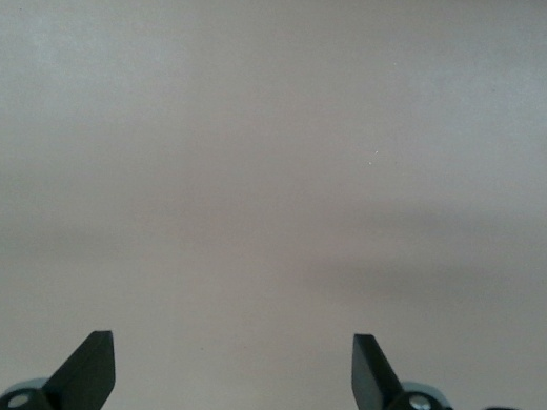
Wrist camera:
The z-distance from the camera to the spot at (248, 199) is 21.2 inches.
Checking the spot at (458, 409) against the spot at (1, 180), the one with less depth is the spot at (1, 180).
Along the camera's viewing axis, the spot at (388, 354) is 23.1 inches out.
